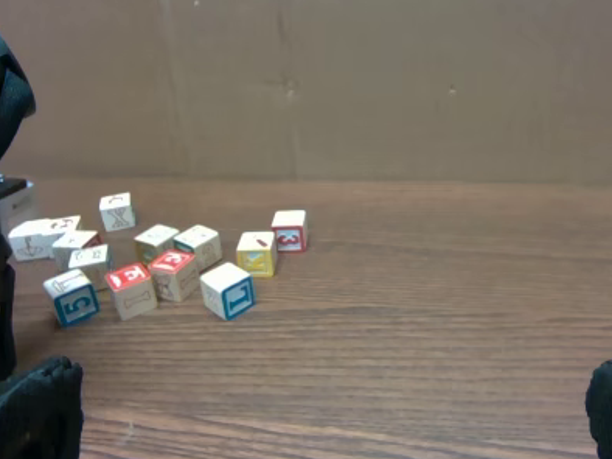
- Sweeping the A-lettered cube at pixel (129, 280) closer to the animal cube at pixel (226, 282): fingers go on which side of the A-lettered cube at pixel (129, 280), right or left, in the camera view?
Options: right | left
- left
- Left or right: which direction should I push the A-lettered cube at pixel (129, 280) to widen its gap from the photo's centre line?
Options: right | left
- left
